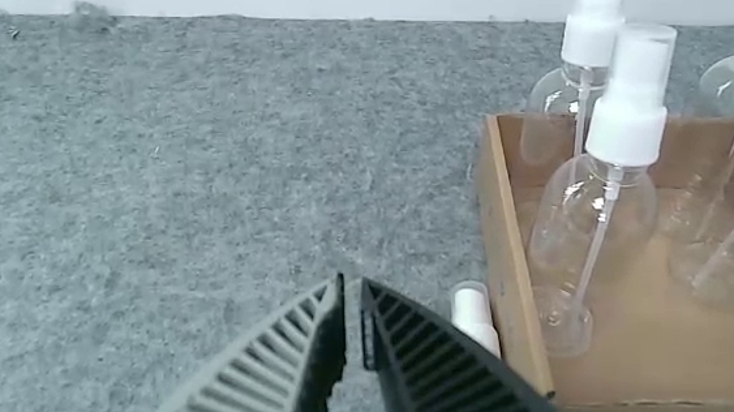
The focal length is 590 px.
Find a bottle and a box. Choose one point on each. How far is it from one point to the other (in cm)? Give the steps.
Bottle: pixel (597, 210), depth ≈ 22.1 cm
Box: pixel (678, 376), depth ≈ 28.8 cm
Offset across the image ≈ 10.2 cm
Depth offset = 28.8 - 22.1 = 6.7 cm
Distance = √(offset across the image² + depth offset²) = √(10.2² + 6.7²) = 12.2 cm
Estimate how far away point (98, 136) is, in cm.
38.7
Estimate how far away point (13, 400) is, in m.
0.256
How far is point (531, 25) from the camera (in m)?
0.525
